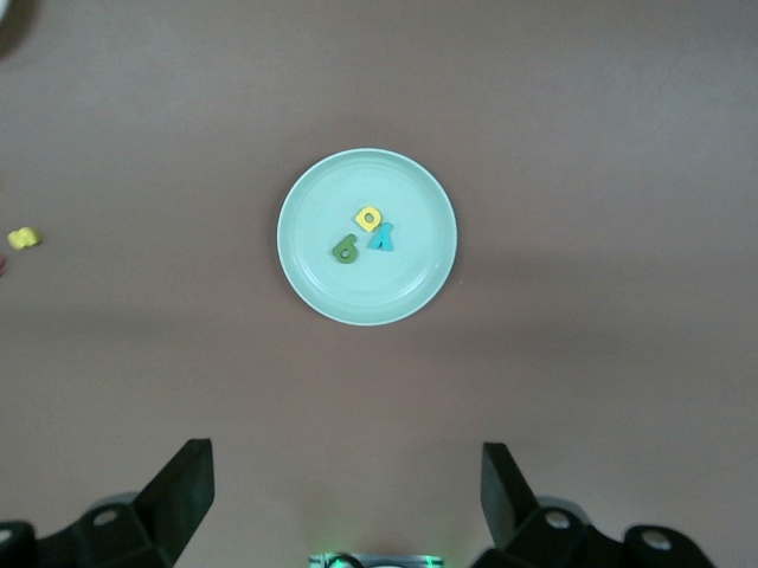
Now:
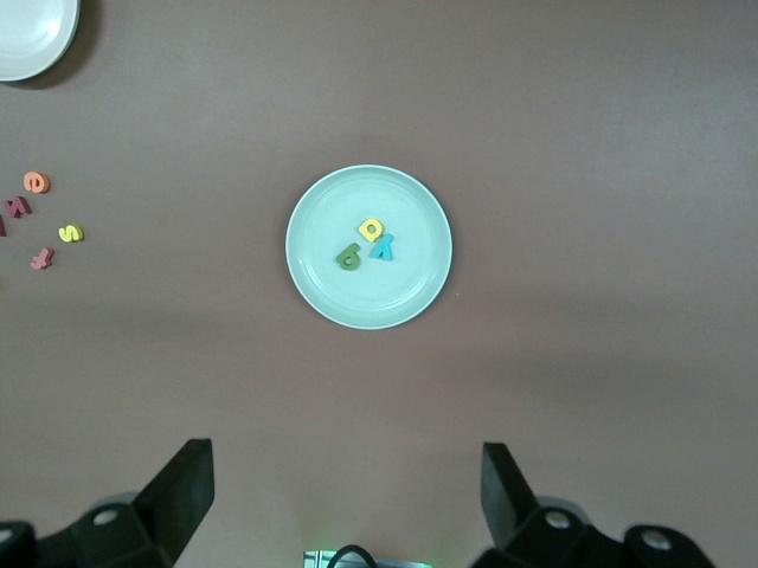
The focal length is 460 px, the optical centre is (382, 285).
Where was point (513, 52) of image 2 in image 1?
[515, 21]
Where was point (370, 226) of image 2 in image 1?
[367, 215]
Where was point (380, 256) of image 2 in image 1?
[380, 246]
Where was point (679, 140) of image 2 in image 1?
[683, 112]
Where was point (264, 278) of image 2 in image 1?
[253, 276]
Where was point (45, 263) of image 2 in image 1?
[0, 270]
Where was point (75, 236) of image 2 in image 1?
[30, 239]
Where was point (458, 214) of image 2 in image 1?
[461, 198]
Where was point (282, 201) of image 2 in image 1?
[269, 191]
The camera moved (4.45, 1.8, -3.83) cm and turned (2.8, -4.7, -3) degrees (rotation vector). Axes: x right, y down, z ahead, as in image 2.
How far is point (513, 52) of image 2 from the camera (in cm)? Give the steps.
Match in image 1: (515, 21)
Lens distortion: small
Without the rotation = (515, 21) rotated by (-2.8, 4.7, 3) degrees = (566, 51)
Shift in x = 566 − 513 = 53 px
Pixels from centre = 566 − 382 = 184 px
Depth = (focal length × move right − pixels from centre × move ahead) ÷ shift = (460 × 4.45 − 184 × (-3.83)) ÷ 53 = (2047 − (-704.72)) ÷ 53 = 2751.72 ÷ 53 = 51.9 cm
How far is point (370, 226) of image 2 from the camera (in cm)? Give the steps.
Match in image 1: (367, 215)
Lens distortion: small
Without the rotation = (367, 215) rotated by (-2.8, 4.7, 3) degrees = (408, 238)
Shift in x = 408 − 370 = 38 px
Pixels from centre = 408 − 382 = 26 px
Depth = (focal length × move right − pixels from centre × move ahead) ÷ shift = (460 × 4.45 − 26 × (-3.83)) ÷ 38 = (2047 − (-99.58)) ÷ 38 = 2146.58 ÷ 38 = 56.5 cm
